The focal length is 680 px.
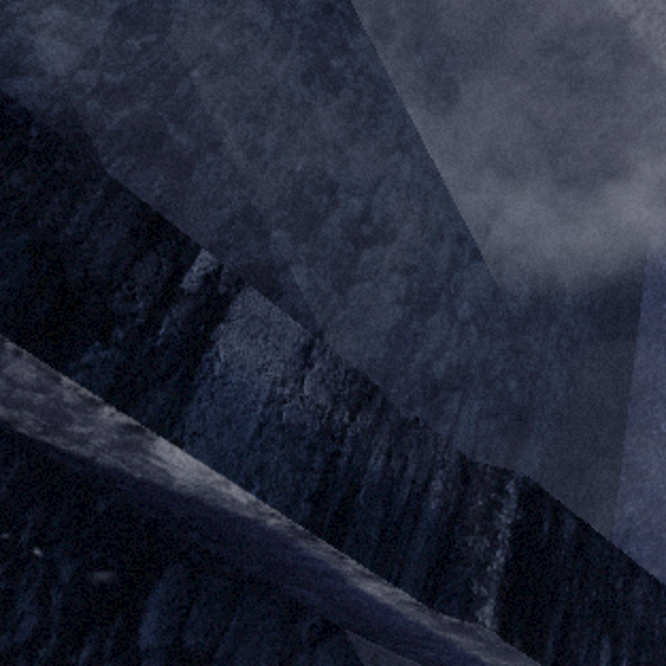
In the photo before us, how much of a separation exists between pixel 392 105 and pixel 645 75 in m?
2.53

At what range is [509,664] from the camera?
2.92 meters

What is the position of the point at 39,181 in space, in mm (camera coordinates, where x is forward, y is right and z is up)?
(2123, -915, 483)

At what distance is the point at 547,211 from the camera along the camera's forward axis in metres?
5.61

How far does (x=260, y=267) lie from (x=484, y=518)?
5.97 feet

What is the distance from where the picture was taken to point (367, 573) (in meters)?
2.58

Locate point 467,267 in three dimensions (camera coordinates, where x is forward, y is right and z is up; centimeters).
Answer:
(485, 97, 50)

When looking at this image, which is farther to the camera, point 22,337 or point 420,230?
point 420,230

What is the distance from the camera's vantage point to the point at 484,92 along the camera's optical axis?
216 inches

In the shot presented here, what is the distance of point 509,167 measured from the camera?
214 inches

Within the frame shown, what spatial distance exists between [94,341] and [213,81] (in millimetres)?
2339

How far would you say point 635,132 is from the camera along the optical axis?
5.91 metres

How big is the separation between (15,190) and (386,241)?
271 centimetres

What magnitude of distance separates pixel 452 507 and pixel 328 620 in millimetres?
1203

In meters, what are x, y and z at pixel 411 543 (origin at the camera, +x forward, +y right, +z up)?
(2.67, 0.30, -0.77)

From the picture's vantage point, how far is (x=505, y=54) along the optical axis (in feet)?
18.1

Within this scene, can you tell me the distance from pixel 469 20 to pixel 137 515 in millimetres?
4500

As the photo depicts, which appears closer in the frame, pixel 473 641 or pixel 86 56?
pixel 473 641

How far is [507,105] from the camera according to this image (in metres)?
5.64

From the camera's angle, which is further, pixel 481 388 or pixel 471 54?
pixel 471 54

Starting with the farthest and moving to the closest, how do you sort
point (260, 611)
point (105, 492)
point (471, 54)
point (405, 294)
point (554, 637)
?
point (471, 54) > point (405, 294) > point (260, 611) > point (105, 492) > point (554, 637)

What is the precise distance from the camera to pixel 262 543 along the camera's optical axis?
9.27ft

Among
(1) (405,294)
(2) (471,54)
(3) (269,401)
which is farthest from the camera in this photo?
(2) (471,54)
